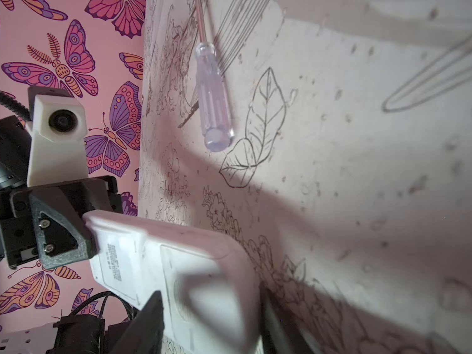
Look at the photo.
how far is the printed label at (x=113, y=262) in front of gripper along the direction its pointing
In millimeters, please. Roughly 42 mm.
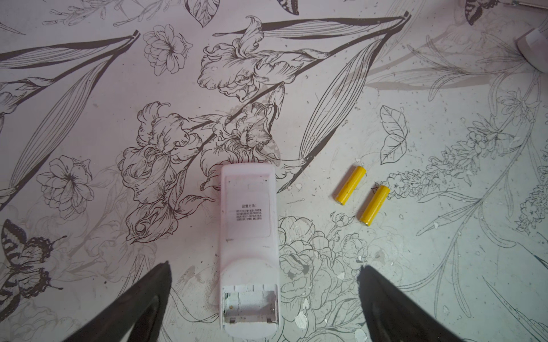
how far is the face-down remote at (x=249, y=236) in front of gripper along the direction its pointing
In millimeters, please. Roughly 75 mm.
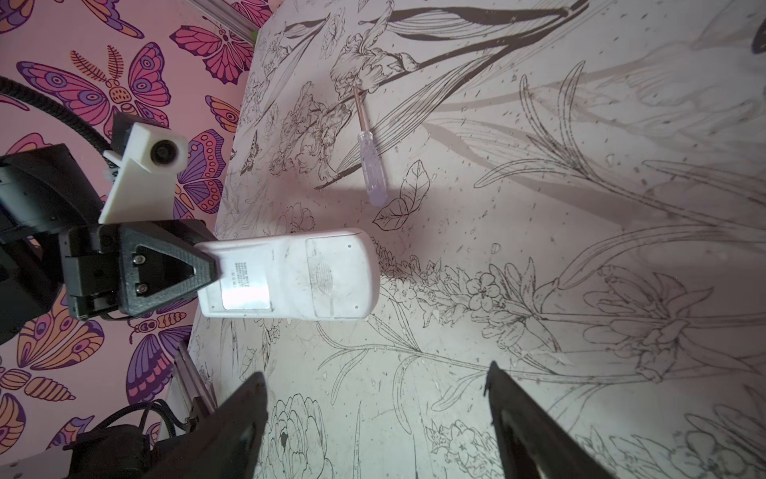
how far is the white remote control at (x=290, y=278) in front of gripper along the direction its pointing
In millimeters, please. Roughly 87 mm.
